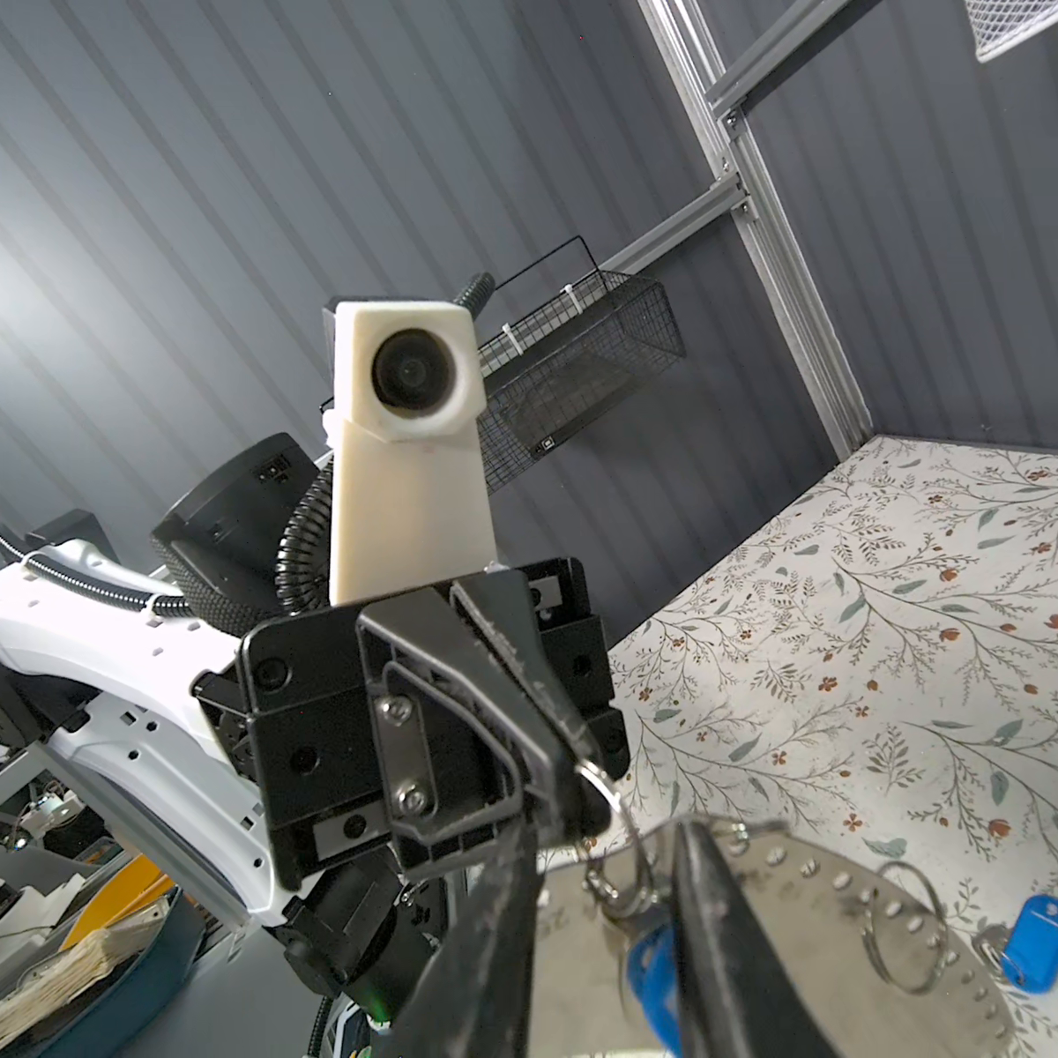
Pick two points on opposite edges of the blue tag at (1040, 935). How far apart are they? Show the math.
True span ≈ 4.8 cm
Endpoints: (1020, 988), (1056, 898)
Span in the image = √((1056 - 1020)² + (988 - 898)²) = 97 px
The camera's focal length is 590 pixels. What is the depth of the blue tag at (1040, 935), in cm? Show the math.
Distance from the camera = focal length × true span / span in the image = 590 × 4.8 / 97 = 29.2 cm
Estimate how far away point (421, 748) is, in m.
0.148
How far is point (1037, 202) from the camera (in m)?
0.512
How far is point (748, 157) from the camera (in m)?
0.770
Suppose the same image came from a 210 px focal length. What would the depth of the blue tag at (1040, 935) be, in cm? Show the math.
Distance from the camera = focal length × true span / span in the image = 210 × 4.8 / 97 = 10.4 cm
